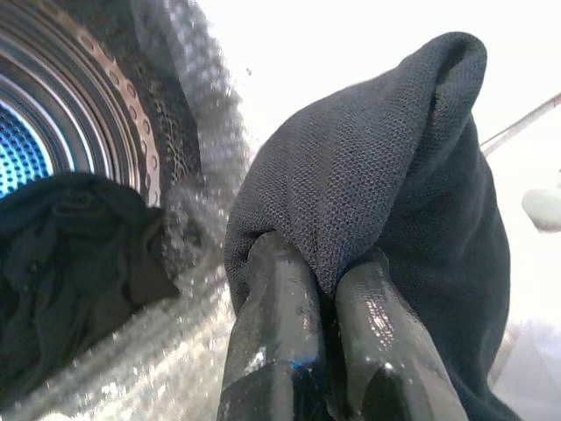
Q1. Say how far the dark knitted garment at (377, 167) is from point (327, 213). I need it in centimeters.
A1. About 1.4 centimeters

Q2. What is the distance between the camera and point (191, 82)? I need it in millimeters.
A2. About 227 millimeters

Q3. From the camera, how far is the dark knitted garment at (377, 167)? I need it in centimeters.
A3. About 7.4 centimeters

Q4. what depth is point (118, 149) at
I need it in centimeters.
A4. About 62.7 centimeters

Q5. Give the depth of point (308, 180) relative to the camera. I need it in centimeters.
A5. About 8.1 centimeters

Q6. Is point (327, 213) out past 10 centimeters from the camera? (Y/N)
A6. N

